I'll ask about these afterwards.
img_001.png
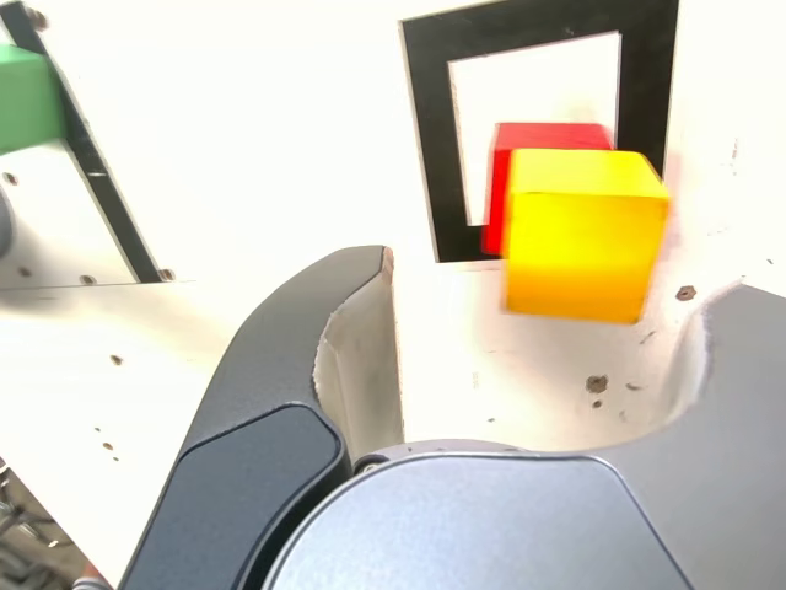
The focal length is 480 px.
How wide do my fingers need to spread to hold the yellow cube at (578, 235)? 4.0 cm
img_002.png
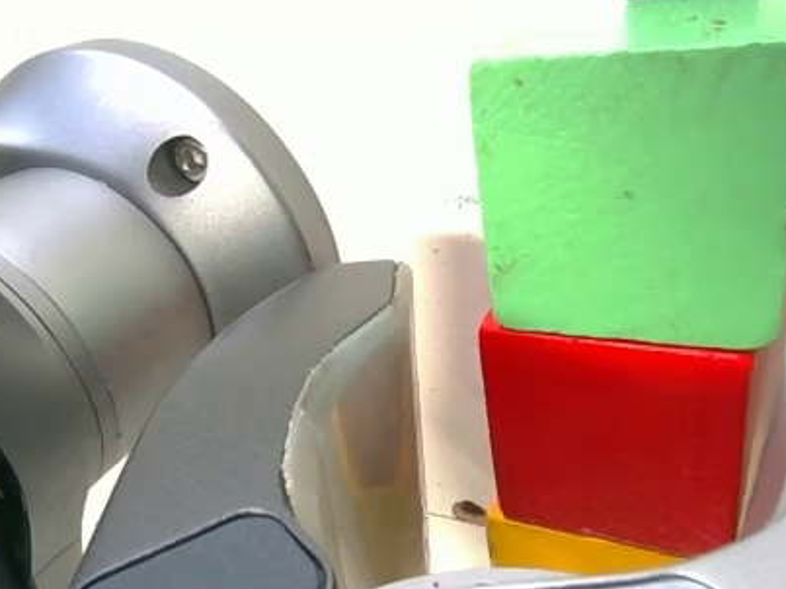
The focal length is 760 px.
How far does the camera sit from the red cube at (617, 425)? 11.7 cm
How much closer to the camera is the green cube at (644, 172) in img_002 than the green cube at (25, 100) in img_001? 12.8 cm
